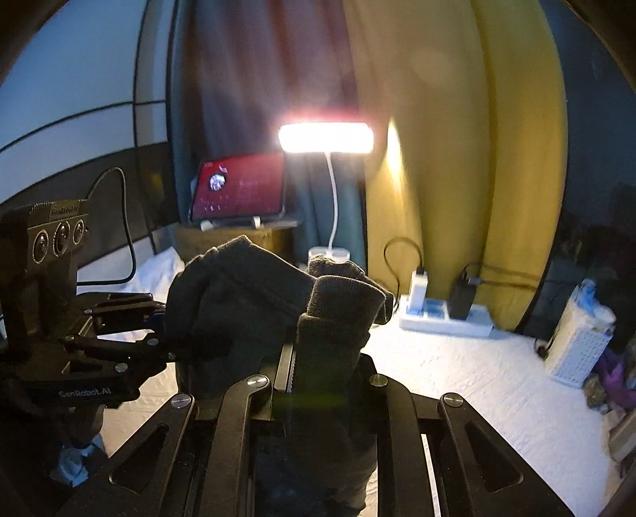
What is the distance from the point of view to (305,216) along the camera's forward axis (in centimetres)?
53.8

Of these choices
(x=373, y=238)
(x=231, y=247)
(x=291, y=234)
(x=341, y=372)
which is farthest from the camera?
(x=291, y=234)

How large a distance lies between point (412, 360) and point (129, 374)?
0.371 metres

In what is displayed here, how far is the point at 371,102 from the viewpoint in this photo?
0.309 metres

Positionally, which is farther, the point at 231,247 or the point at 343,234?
the point at 343,234

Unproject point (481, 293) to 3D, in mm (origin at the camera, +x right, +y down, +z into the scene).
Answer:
(326, 40, 404)

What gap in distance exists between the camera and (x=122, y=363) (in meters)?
0.088

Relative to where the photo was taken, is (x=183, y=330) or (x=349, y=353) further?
(x=183, y=330)

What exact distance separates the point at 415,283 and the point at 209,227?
455mm

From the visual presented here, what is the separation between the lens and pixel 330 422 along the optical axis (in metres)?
0.080

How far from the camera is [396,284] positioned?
1.652 ft

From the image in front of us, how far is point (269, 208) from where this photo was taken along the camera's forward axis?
0.507 metres

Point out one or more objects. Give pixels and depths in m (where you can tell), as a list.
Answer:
- red-screened tablet [239,187]: 0.527 m
- white basket [576,346]
- garment [247,294]: 0.128 m

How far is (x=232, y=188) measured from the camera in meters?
0.530

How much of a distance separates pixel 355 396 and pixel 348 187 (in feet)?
1.382

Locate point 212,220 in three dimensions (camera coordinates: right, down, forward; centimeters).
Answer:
(-24.0, -12.3, 52.7)

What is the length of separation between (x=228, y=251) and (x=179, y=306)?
0.045 m

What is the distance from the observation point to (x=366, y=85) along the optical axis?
299 mm
